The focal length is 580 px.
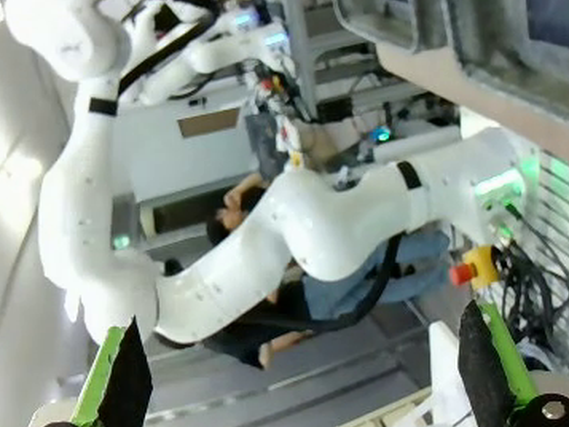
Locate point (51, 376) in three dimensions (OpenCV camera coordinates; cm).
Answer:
(-161.1, 115.5, 374.7)

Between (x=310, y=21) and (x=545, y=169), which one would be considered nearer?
(x=545, y=169)

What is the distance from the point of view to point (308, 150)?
247.7 centimetres

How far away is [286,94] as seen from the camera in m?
2.38

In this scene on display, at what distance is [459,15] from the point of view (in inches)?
21.32

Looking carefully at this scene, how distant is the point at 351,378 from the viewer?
433.6 cm

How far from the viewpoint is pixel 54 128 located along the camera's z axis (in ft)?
18.18

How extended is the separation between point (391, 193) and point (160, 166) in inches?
209.25

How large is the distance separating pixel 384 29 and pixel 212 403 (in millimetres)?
3975

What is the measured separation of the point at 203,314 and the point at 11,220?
3.39 meters

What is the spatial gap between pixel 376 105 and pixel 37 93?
388.1 centimetres

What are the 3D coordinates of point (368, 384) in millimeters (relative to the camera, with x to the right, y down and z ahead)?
(633, 1298, 4258)

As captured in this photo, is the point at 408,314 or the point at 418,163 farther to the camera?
the point at 408,314

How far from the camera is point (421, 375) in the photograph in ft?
13.96

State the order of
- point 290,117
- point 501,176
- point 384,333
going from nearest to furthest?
point 501,176
point 290,117
point 384,333

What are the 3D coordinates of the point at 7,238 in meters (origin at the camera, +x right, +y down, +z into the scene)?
(-1.828, 0.184, 3.563)

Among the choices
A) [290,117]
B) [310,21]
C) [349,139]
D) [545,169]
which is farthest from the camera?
[349,139]

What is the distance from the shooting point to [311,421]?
4.10 m

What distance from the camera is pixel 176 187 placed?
6126 mm

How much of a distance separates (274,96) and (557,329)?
1.74 meters

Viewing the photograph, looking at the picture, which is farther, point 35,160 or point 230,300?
point 35,160

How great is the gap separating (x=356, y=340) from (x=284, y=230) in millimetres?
3936

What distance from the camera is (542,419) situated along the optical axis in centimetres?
9.4
